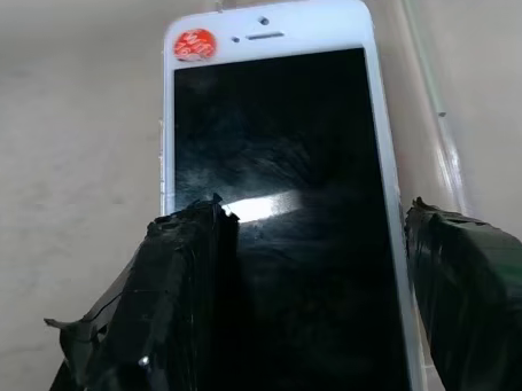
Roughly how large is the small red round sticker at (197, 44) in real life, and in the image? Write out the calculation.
Actual span ~ 1.2 cm
Endpoints: (173, 44), (216, 44)
Apparent span = 216 - 173 = 43 px
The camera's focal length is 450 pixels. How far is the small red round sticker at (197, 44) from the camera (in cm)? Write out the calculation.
Distance = focal length * actual span / apparent span = 450 * 1.2 / 43 = 12.6 cm
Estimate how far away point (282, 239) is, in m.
0.102
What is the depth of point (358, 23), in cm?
11.8
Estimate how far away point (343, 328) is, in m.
0.093
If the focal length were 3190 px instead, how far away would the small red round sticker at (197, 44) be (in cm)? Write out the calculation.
Distance = focal length * actual span / apparent span = 3190 * 1.2 / 43 = 89.0 cm
